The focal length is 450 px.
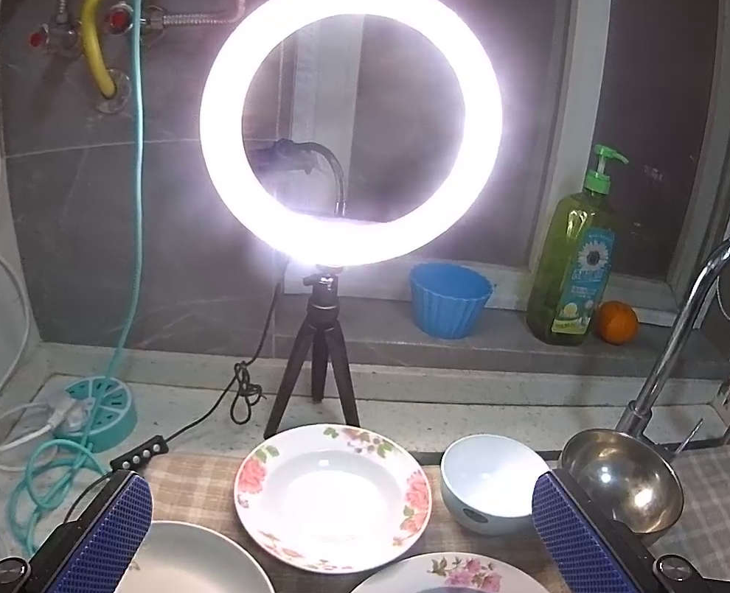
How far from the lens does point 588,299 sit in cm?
57.3

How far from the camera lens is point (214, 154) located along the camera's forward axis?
0.34 metres

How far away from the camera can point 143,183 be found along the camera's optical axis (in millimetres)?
462

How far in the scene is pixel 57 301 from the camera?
51.7 cm

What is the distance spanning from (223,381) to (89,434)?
0.639 ft

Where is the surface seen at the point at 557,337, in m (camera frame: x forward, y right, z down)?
(0.602, 0.274, 0.053)

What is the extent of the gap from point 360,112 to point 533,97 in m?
0.25

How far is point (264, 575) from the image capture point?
0.952ft

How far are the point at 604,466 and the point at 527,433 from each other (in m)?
0.16

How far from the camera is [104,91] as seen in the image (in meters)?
0.39

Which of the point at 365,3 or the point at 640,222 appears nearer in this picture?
the point at 365,3

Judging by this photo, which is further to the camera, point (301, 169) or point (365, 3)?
point (301, 169)

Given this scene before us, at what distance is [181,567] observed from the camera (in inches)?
12.11

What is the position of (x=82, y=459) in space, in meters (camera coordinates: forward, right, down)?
(0.406, -0.313, 0.174)

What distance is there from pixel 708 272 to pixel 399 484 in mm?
392

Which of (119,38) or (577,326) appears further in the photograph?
(577,326)

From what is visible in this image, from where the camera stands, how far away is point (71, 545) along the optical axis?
0.214 feet
